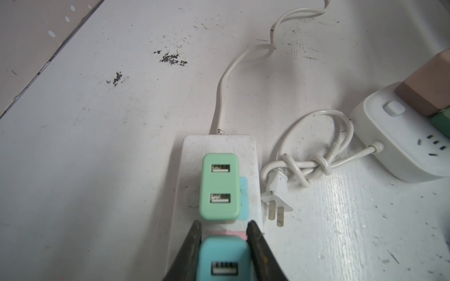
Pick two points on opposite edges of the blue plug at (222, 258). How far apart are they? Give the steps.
True size ≈ 2.5 cm
Edges: (198, 258), (251, 258)
Apparent size = 251 - 198 = 53 px
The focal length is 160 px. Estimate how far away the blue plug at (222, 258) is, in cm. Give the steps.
Depth = focal length * true size / apparent size = 160 * 2.5 / 53 = 7.5 cm
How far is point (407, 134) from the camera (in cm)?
16.0
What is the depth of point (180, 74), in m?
0.252
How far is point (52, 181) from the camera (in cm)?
18.6
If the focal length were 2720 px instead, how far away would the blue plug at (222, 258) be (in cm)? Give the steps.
Depth = focal length * true size / apparent size = 2720 * 2.5 / 53 = 128.3 cm
